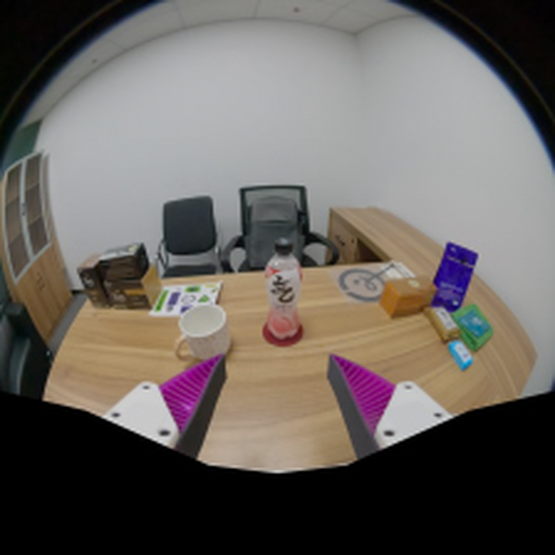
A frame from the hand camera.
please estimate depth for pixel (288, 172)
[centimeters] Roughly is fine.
153 cm
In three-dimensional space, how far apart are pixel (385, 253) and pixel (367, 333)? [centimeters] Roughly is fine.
48 cm
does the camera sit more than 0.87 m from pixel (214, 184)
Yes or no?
yes
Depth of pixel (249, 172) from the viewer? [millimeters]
1487 mm
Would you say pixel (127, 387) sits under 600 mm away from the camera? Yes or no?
yes
